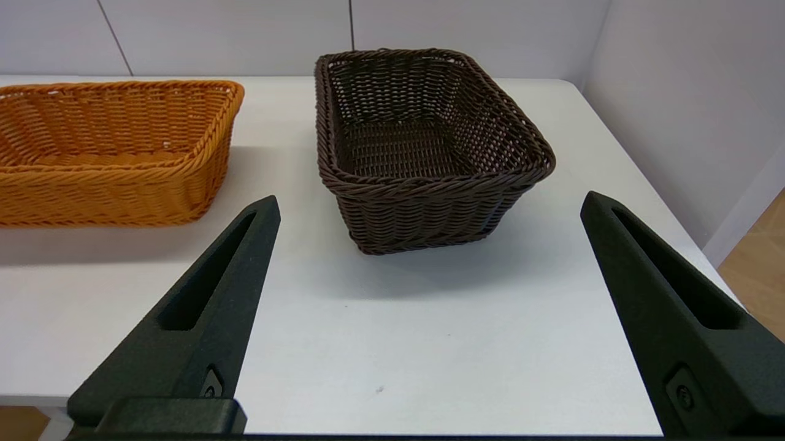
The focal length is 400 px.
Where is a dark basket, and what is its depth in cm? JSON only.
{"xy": [434, 150], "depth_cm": 48.7}
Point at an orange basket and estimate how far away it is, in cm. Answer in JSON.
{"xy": [115, 146], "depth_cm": 48.4}
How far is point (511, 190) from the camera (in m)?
0.301
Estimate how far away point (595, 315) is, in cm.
30.8
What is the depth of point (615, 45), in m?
0.578
